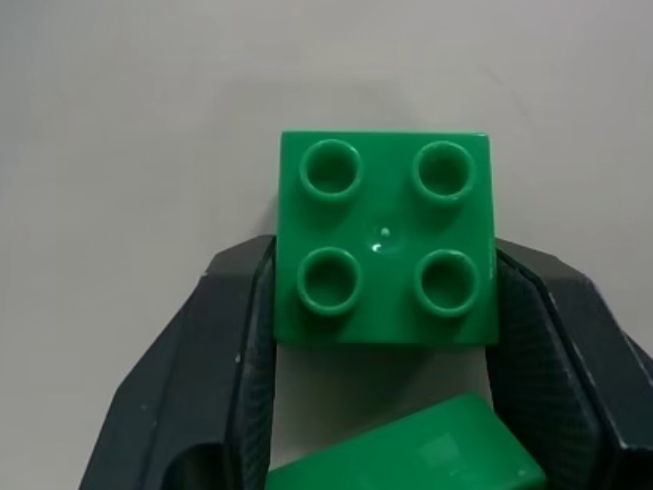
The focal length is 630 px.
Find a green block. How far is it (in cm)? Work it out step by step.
Pixel: (385, 212)
Edges: (279, 238), (494, 238)
Size in pixels = 494 - 279 = 215 px
Actual size ≈ 3.1 cm
Distance = focal length × actual size / size in pixels = 630 × 3.1 / 215 = 9.1 cm
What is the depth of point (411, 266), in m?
0.089
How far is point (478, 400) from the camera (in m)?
0.082
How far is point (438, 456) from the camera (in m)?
0.076
